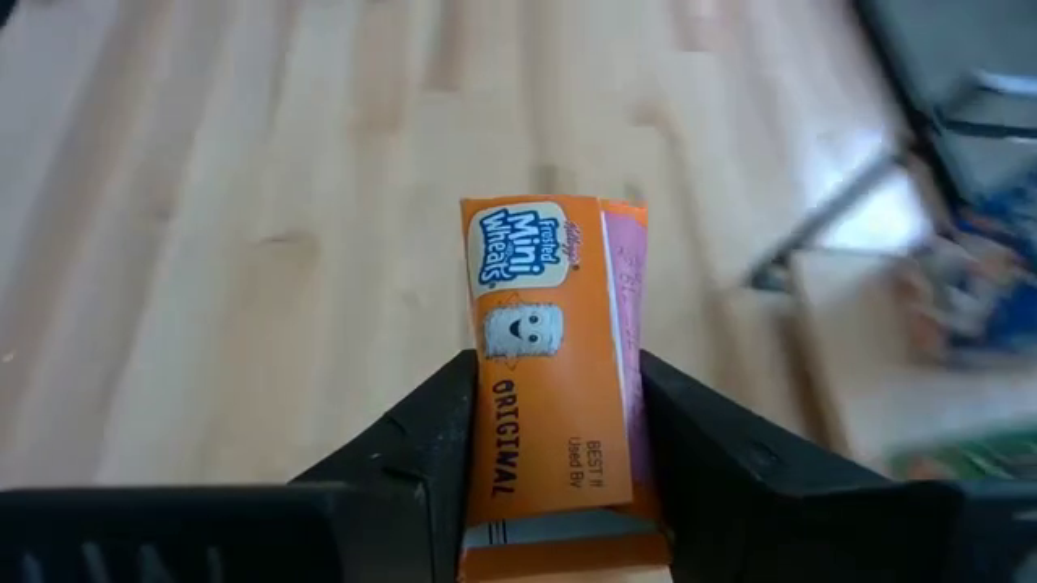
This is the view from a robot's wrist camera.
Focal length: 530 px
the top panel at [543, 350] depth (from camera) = 8.8 cm
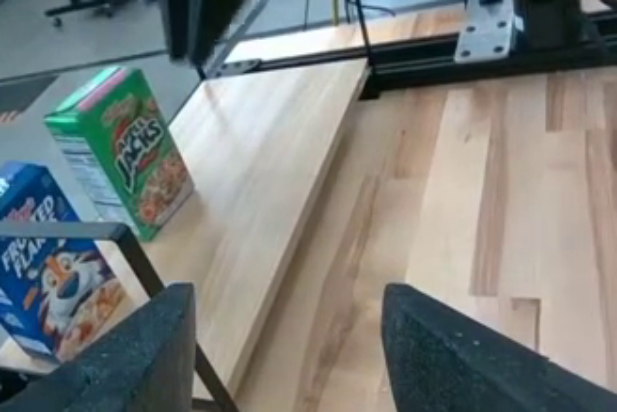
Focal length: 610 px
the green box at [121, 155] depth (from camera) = 45.9 cm
